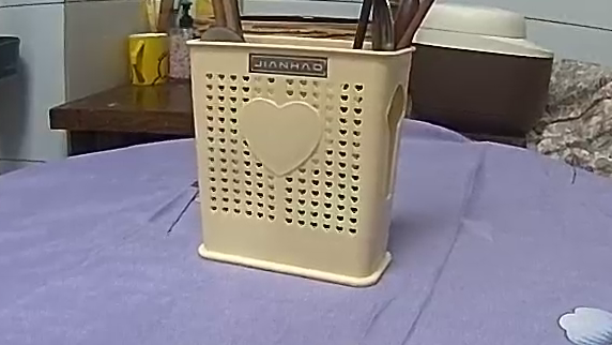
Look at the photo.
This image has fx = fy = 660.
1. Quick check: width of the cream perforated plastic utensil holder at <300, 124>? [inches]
5.3 inches.
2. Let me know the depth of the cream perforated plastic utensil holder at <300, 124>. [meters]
0.412 meters.
